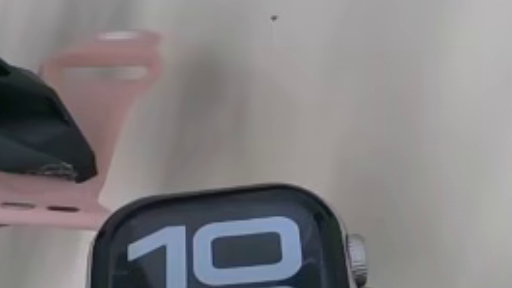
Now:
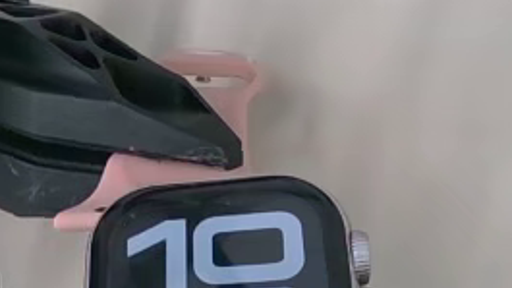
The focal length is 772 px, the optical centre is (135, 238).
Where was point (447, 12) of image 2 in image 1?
out of view
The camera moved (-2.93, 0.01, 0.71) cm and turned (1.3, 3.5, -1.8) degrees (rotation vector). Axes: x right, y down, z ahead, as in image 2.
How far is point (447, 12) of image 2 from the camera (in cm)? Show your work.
Match in image 1: out of view, so can't triangulate
Estimated depth ≈ 17.7 cm
